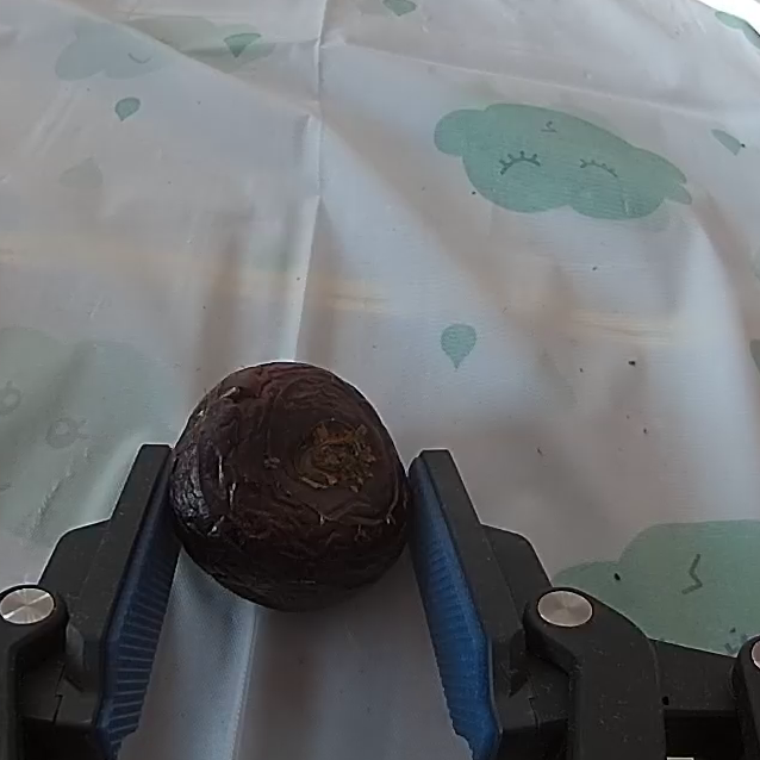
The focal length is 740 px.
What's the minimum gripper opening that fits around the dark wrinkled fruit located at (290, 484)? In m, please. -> 0.036 metres
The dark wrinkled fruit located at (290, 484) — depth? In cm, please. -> 10.3 centimetres
